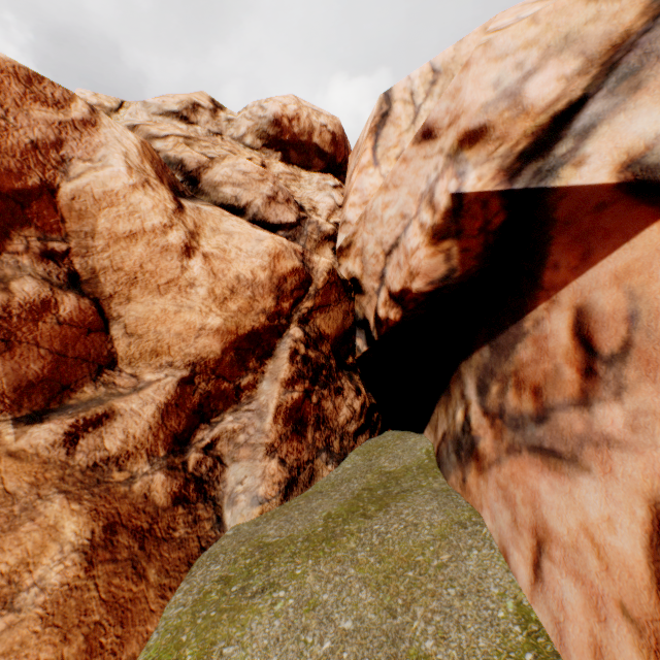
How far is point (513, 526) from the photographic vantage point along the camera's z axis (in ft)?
13.2

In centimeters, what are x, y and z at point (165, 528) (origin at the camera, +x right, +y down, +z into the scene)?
(-270, 326, 541)

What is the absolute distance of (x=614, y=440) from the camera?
108 inches

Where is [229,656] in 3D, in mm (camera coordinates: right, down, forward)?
(-1128, 3663, 3703)

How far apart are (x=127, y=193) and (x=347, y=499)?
6632mm

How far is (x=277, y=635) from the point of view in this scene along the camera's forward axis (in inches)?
150

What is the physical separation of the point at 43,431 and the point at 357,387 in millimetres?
6343

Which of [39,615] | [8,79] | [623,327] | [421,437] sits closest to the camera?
[623,327]

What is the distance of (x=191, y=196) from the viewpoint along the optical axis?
6.54 meters

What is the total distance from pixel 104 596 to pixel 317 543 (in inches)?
109

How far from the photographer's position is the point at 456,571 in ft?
13.5

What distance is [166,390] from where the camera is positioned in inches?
232

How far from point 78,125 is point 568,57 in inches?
257

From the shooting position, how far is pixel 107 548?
445 centimetres

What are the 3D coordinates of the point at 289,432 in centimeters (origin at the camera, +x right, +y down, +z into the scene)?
(-86, 216, 694)

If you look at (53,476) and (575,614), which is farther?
(53,476)

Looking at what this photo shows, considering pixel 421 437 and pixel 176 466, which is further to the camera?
pixel 421 437

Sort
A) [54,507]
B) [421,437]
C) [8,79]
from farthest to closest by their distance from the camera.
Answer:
1. [421,437]
2. [8,79]
3. [54,507]

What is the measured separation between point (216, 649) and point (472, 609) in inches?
116

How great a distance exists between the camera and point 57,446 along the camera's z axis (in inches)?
188

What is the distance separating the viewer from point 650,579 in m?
2.34

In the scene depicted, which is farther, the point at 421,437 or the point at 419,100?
the point at 421,437

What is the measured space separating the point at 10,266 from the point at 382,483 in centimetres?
736
